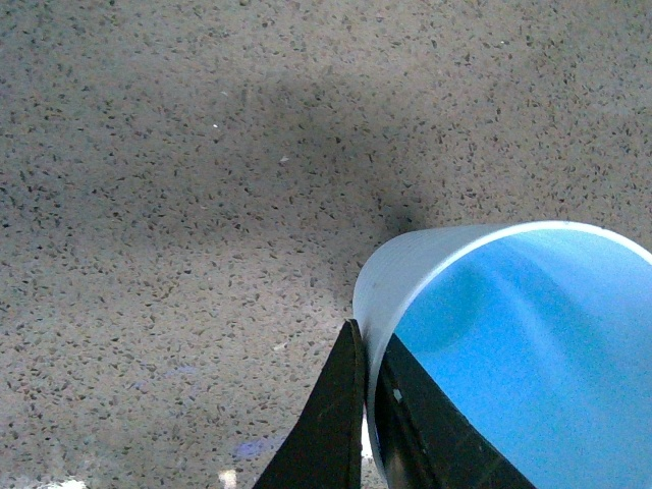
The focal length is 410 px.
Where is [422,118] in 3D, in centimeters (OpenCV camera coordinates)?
(4.5, -6.2, 19.1)

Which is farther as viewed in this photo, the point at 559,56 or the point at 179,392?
the point at 559,56

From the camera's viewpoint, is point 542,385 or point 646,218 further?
point 646,218

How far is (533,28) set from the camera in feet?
0.66

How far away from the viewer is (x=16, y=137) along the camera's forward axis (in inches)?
6.38

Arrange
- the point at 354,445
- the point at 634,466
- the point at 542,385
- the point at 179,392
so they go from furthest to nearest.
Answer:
the point at 179,392
the point at 542,385
the point at 634,466
the point at 354,445

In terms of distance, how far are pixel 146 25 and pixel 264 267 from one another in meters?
0.11

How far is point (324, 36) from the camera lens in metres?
0.18

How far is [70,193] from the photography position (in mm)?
166

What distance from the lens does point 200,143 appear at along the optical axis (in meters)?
0.17

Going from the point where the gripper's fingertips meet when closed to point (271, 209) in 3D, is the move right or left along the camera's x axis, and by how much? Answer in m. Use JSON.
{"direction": "left", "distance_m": 0.033}

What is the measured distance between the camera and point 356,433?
65 mm

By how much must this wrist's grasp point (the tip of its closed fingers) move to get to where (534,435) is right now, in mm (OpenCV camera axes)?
(53, 34, 18)

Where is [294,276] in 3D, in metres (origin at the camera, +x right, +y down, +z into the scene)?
(-0.014, 0.012, 0.182)

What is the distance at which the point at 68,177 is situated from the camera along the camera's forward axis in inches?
6.52

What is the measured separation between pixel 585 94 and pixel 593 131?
2.0 centimetres

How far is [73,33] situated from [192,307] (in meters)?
0.12

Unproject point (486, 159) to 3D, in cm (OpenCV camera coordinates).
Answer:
(7.8, -4.4, 19.6)

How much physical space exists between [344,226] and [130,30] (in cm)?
12.3

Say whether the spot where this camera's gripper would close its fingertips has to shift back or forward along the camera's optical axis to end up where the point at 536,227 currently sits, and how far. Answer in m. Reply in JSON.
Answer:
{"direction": "back", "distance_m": 0.021}

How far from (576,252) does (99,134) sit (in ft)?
0.58

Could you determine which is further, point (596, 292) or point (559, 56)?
point (559, 56)

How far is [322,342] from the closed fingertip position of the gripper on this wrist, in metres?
0.09

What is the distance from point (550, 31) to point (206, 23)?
0.549ft

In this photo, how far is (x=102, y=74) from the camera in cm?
16.8

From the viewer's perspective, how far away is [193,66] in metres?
0.17

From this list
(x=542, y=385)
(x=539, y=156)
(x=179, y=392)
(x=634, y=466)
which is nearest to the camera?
(x=634, y=466)
